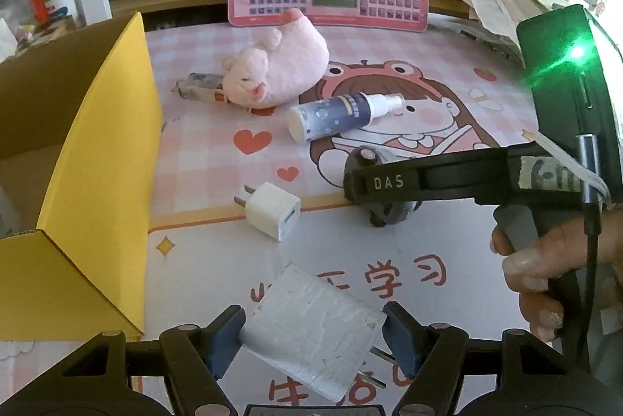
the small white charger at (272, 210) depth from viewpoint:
22.9 centimeters
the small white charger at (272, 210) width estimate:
3.8 centimeters
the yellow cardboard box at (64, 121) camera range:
26.6 centimeters
